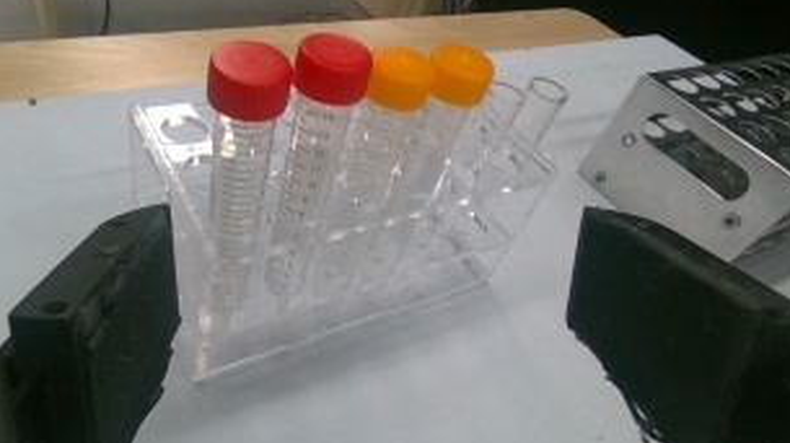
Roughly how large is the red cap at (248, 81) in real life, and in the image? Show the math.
True size ≈ 1.9 cm
Opposite edges: (208, 81), (288, 81)
Size in pixels = 288 - 208 = 80 px
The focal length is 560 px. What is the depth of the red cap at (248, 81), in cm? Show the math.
Distance = focal length * true size / size in pixels = 560 * 1.9 / 80 = 13.3 cm
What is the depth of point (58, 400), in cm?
6.5
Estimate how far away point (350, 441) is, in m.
0.210
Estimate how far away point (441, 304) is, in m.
0.266
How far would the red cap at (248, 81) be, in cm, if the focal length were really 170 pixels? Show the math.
Distance = focal length * true size / size in pixels = 170 * 1.9 / 80 = 4.0 cm
